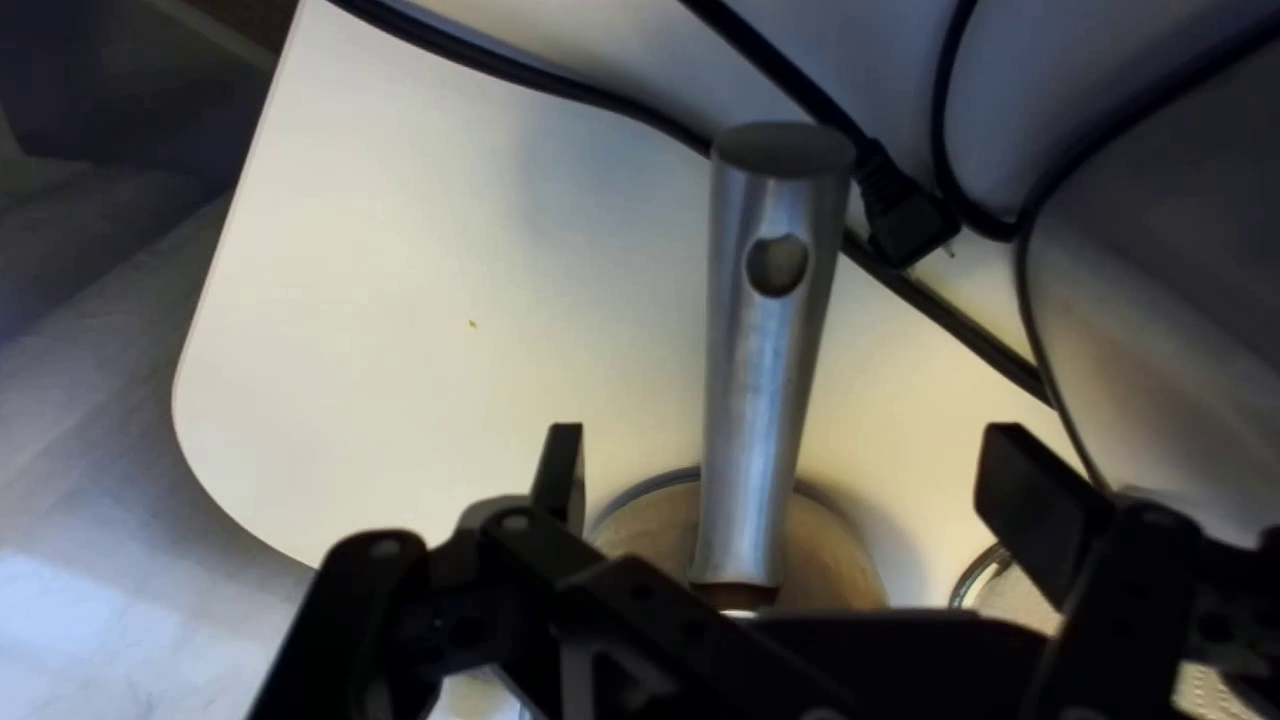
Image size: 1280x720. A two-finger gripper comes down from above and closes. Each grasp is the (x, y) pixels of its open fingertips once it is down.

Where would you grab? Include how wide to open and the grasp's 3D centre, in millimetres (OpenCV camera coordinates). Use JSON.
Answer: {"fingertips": [[659, 467], [830, 443]], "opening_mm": 49, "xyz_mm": [28, 26, 210]}

